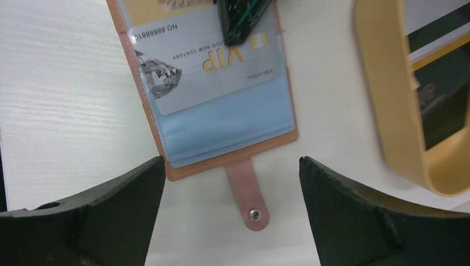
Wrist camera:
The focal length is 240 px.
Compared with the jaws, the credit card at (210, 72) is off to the left.
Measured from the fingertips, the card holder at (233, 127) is three centimetres away.
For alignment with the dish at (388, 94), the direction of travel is right.
